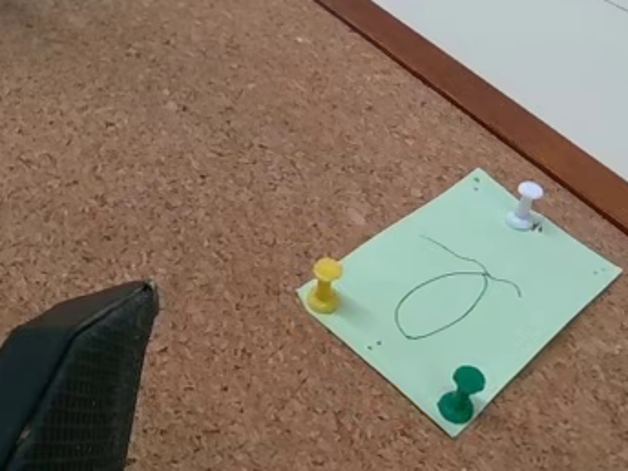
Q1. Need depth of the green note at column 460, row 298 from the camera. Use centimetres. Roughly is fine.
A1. Approx. 18 centimetres

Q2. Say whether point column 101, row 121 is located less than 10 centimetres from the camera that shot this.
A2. No

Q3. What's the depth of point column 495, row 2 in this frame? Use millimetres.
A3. Approx. 294 millimetres

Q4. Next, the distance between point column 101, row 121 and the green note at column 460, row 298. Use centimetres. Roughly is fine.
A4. Approx. 11 centimetres

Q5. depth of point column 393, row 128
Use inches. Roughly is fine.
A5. Approx. 9 inches

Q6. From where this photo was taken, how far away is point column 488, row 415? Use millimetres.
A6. Approx. 155 millimetres

